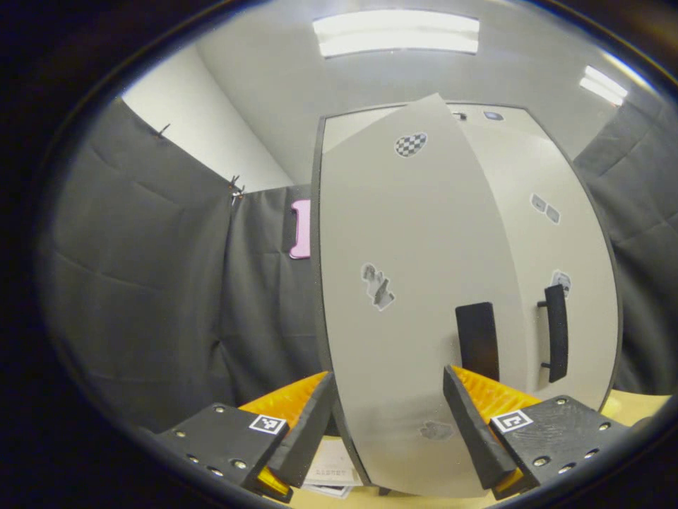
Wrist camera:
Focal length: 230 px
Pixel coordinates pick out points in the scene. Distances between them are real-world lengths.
(1) Report the point-to-point distance between the spot at pixel (534, 135) and the spot at pixel (559, 262).
Solution: About 14.4 inches
(2) If I'm looking through this camera, how far away is the spot at pixel (220, 293)?
Solution: About 34.7 inches
(3) Quick sanity check: the spot at pixel (529, 252) more than 6 inches out from the camera? Answer yes or no.
Solution: Yes
(4) depth from camera for the spot at pixel (559, 262)
Solution: About 8.5 inches
(5) What's nearer the camera in this picture, the spot at pixel (534, 135) or the spot at pixel (270, 218)?
Solution: The spot at pixel (534, 135)
